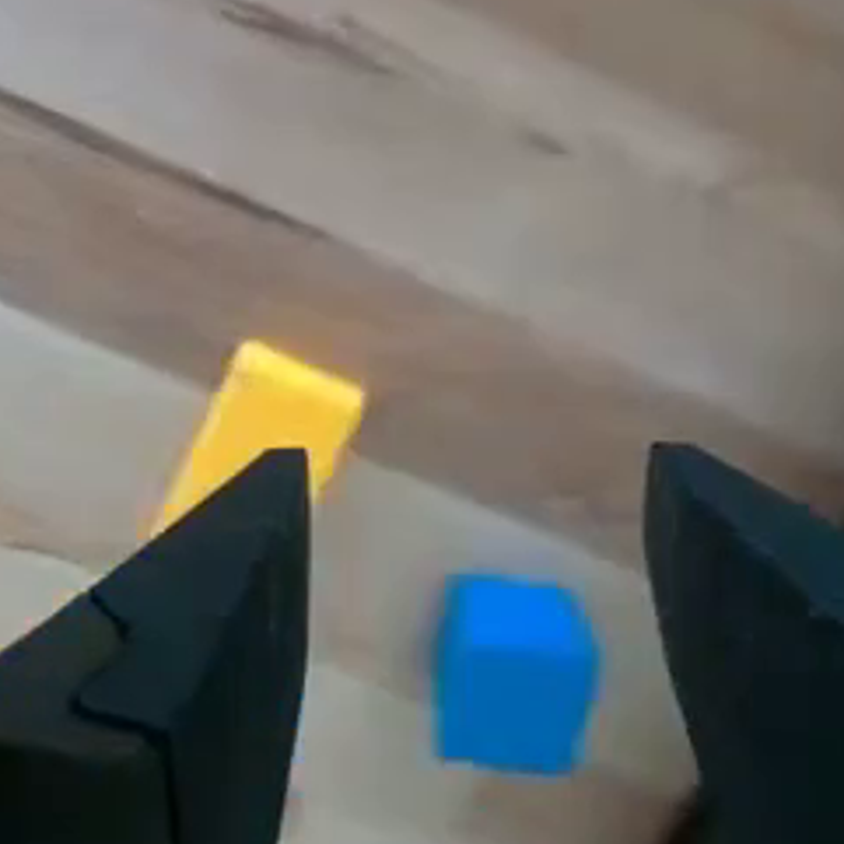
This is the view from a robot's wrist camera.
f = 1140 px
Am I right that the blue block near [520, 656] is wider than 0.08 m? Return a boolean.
False
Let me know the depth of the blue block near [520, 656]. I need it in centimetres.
The camera is 24.2 cm from the blue block near [520, 656].
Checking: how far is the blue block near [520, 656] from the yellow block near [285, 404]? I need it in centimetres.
Estimated: 7.3 cm.
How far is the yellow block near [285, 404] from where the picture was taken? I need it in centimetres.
I'd estimate 24.9 cm.
